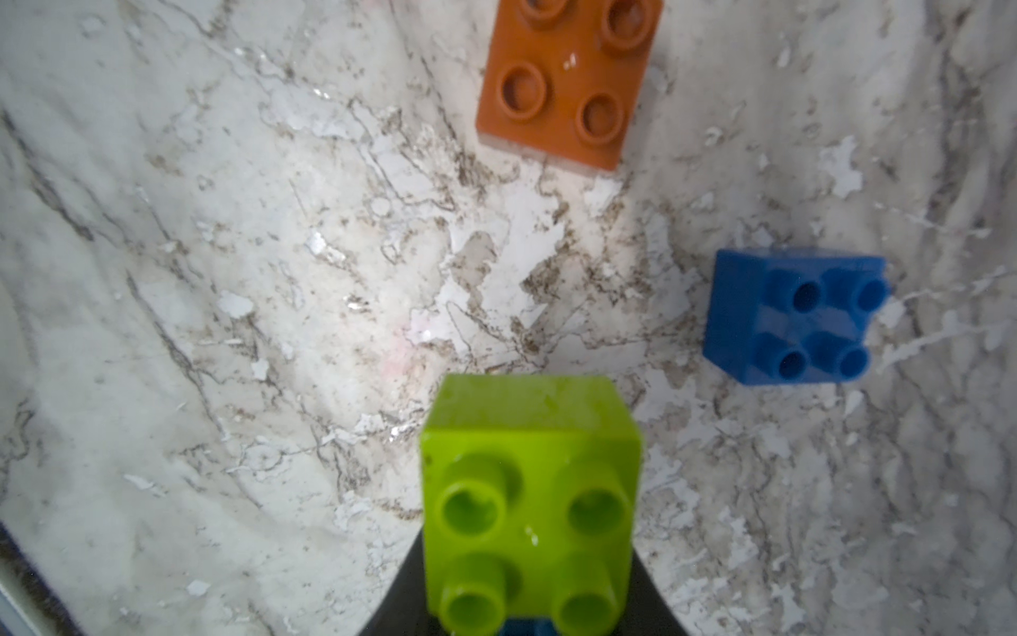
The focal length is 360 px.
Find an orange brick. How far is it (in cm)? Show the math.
Position in the image: (567, 82)
Opposite edges: (489, 53), (639, 87)
Span in pixels = sqrt((639 - 489)^2 + (87 - 53)^2) = 154 px
True span: about 3.1 cm
Distance from the camera = focal length * true span / span in pixels = 360 * 3.1 / 154 = 7.2 cm
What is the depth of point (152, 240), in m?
0.09
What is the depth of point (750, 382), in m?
0.09
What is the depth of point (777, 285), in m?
0.09
